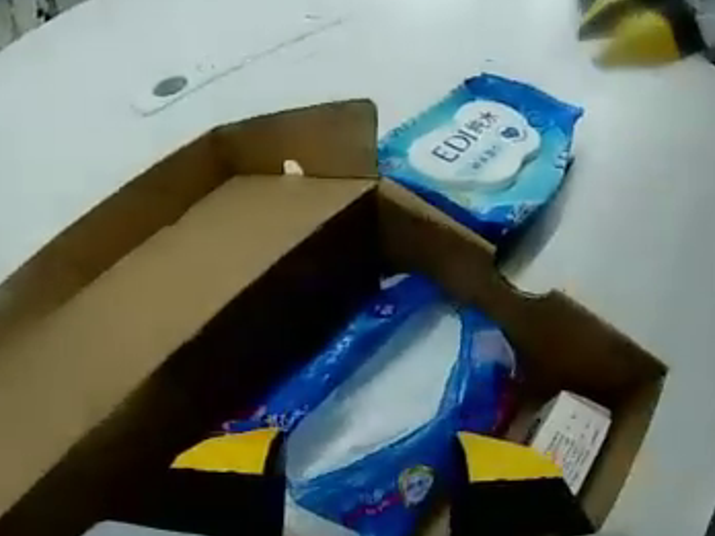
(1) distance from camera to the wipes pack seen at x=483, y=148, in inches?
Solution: 11.0in
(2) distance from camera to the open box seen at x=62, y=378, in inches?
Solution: 6.4in
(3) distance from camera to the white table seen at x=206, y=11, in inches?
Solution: 21.1in
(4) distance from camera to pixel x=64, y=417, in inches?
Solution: 5.4in
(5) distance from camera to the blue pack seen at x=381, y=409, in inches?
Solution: 6.9in
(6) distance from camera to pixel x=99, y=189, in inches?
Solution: 12.7in
